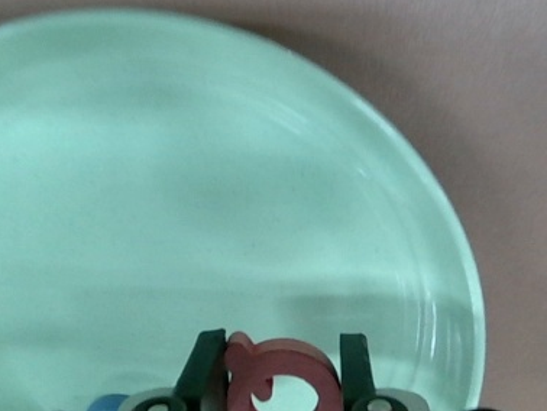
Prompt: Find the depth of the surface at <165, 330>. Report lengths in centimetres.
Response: Roughly 19.2 centimetres.

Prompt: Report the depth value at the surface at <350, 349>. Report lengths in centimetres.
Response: Roughly 14.7 centimetres.

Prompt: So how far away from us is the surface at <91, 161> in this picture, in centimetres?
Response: Roughly 17.4 centimetres.

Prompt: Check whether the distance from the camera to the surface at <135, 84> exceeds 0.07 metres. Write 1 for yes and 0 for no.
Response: 1

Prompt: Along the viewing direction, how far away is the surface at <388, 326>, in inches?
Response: Roughly 7.0 inches.

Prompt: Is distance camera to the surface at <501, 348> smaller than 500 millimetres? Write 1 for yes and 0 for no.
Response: 1

